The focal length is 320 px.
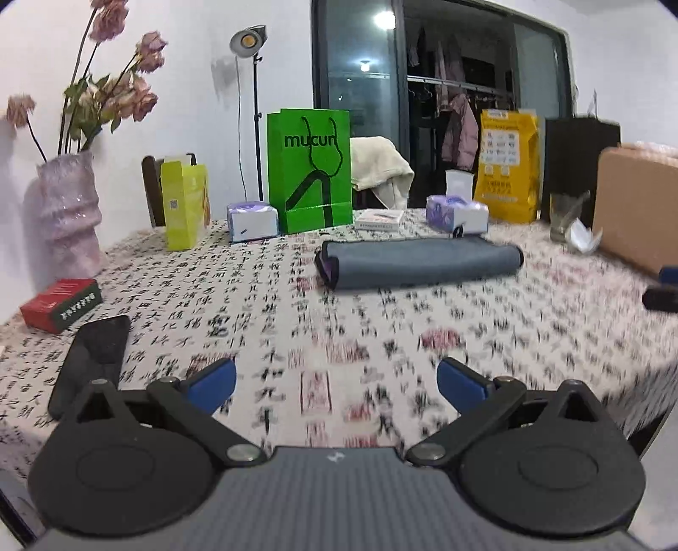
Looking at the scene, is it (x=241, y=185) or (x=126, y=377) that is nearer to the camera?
(x=126, y=377)

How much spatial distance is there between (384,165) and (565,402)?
158.0cm

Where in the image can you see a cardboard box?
(636, 212)

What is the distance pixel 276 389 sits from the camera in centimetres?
22.8

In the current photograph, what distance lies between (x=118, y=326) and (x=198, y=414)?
0.30 m

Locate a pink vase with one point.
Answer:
(68, 216)

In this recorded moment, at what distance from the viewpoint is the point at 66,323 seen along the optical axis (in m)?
0.30

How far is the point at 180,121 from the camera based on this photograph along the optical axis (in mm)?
1098

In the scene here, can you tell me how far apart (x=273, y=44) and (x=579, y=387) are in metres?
2.24

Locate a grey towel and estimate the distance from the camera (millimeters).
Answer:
(420, 263), 397 millimeters

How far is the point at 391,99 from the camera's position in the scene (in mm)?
2014

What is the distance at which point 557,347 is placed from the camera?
0.827ft

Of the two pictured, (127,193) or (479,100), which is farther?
(479,100)

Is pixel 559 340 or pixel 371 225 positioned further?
pixel 371 225

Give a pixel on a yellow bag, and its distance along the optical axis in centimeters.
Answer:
(509, 165), 70.9 centimeters

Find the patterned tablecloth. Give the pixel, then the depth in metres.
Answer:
(339, 339), 0.291 metres

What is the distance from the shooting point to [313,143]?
62.0 cm

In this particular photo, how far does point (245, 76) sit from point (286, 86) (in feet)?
0.96

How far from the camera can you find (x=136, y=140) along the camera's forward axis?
0.78 meters

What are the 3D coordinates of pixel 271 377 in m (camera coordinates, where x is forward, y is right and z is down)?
(0.242, -0.053, 0.075)

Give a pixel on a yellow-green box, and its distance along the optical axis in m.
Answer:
[184, 204], 0.551 m

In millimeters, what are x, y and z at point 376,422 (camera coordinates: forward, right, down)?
(196, 25, 93)

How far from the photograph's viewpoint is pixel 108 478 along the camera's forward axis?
0.04 meters
